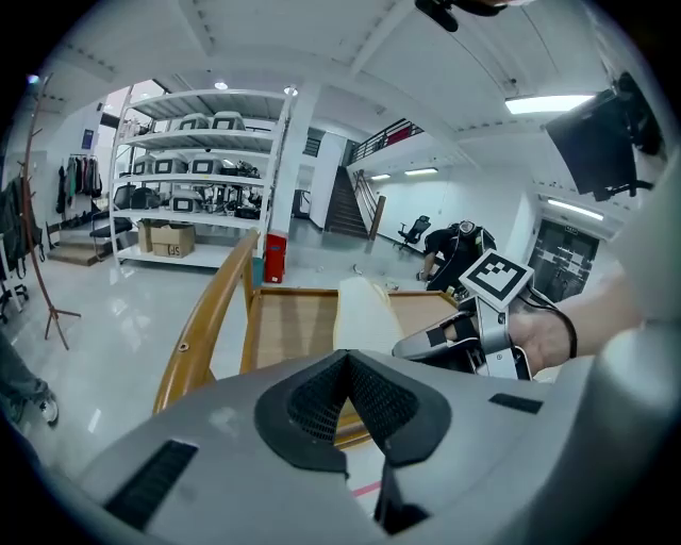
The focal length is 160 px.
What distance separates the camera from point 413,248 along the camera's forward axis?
14.795ft

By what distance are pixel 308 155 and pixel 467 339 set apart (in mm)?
8233

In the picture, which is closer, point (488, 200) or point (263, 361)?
point (263, 361)

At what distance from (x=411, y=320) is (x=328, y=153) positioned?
5.47m

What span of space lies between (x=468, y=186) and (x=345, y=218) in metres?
3.37

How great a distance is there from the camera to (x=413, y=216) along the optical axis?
454.5cm

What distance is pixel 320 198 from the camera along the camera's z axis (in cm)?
432.7

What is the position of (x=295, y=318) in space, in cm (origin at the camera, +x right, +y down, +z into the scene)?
(-10.1, 9.2, 31.3)

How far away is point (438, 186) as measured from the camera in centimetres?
370.0

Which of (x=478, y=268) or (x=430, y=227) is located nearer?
(x=478, y=268)

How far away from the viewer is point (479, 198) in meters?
2.72

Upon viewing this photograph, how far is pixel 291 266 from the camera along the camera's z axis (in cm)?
213.0

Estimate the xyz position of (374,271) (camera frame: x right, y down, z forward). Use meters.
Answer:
(0.486, -0.028, 2.684)

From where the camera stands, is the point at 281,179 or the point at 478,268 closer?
the point at 478,268

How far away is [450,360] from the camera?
16.4 cm

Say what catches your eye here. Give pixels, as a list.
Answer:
- slippers (366, 312)

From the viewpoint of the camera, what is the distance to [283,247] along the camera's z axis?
153.2cm

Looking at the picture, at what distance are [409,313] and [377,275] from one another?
2274 mm
